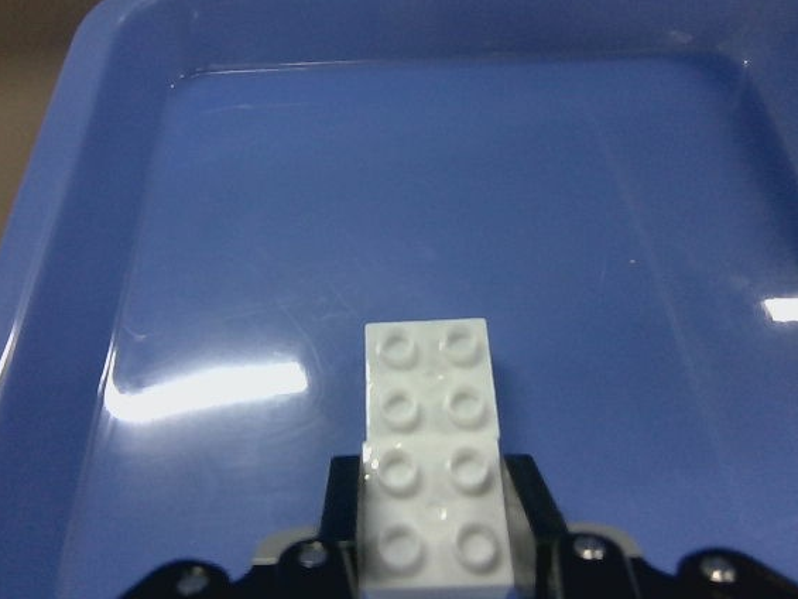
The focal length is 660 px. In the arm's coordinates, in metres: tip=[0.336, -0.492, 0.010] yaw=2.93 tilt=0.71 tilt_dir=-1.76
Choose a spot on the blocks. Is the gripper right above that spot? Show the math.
Blocks: pixel (435, 416)
Where the gripper would land: (431, 496)
Error right in the picture ≈ 0.002 m
Error up in the picture ≈ 0.016 m
Picture right, in the arm's axes = (cos(yaw), sin(yaw)) = (cos(2.93), sin(2.93)) = (-0.978, 0.210)
Picture up, in the arm's axes = (-sin(yaw), cos(yaw)) = (-0.210, -0.978)
Move = error right · picture right + error up · picture up = 0.002 · (-0.978, 0.210) + 0.016 · (-0.210, -0.978) = (-0.005, -0.015) m
Target = tip + move = (0.336, -0.492) + (-0.005, -0.015) = (0.331, -0.507) m
Distance to move = √((-0.005)² + (-0.015)²) = 0.016 m
Lined up (within 0.02 m)? 0.016 < 0.02, so yes
